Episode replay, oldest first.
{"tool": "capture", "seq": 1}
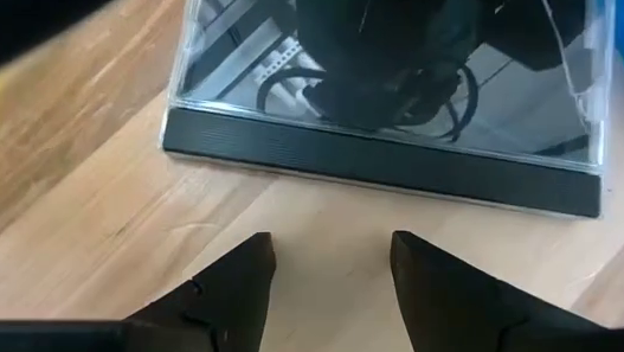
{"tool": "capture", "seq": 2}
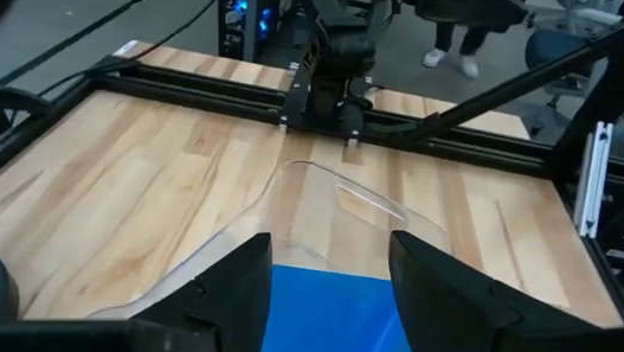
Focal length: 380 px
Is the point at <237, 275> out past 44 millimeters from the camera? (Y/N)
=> Y
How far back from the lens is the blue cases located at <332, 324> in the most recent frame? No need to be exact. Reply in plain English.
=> About 267 millimeters from the camera.
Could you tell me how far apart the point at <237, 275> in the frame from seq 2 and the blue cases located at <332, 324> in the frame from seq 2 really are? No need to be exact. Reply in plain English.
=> That's roughly 211 millimeters.
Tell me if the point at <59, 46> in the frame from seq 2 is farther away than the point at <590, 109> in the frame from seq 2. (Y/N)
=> Y
